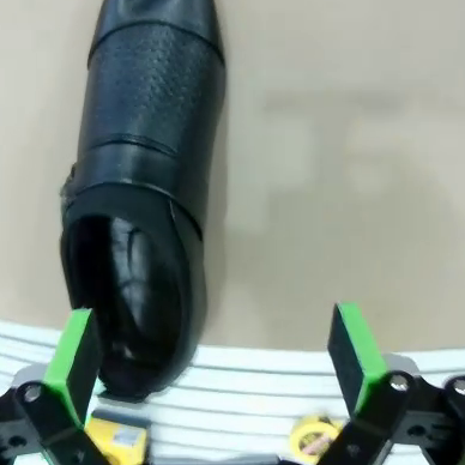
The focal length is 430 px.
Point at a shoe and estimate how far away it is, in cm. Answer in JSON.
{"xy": [134, 192], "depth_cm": 19.7}
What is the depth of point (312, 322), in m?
0.281
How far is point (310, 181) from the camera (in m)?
0.267
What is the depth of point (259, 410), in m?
0.450
